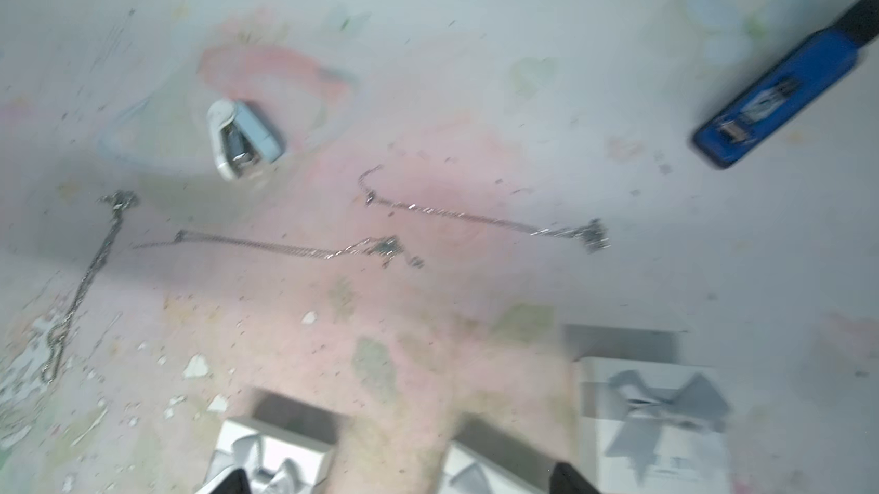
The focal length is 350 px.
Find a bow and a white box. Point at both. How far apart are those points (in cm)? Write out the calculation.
Bow: pixel (697, 410), depth ≈ 20.7 cm
White box: pixel (513, 493), depth ≈ 21.1 cm
Difference in the image plane ≈ 11.7 cm
Depth difference = 21.1 - 20.7 = 0.4 cm
Total distance = sqrt(difference in the image plane^2 + depth difference^2) = sqrt(11.7^2 + 0.4^2) = 11.7 cm
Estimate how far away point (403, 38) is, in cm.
35.8
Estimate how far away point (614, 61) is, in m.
0.321
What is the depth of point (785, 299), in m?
0.252
